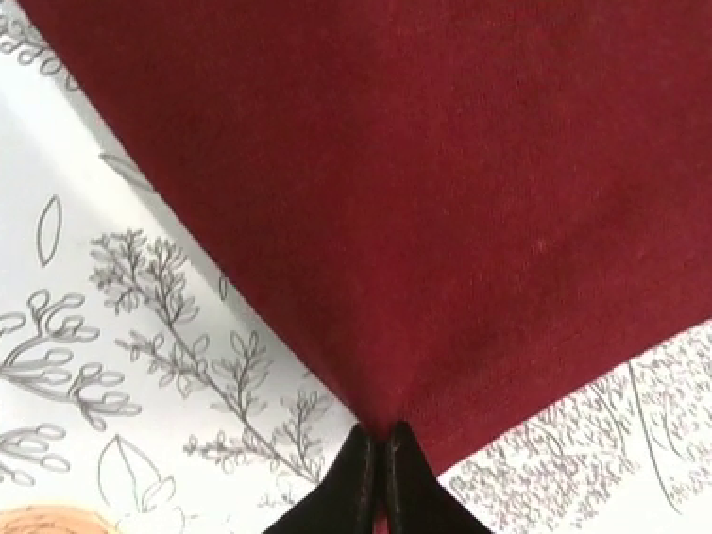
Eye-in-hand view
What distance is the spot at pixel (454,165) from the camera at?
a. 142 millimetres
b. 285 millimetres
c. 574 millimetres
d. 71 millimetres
a
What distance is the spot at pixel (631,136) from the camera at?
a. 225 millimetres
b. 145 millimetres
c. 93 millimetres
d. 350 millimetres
b
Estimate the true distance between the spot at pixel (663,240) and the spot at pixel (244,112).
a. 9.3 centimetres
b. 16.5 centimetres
a
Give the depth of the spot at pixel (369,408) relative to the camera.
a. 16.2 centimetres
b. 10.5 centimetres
a
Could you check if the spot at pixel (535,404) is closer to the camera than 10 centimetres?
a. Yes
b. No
b
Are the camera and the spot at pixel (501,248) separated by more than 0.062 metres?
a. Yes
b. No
a
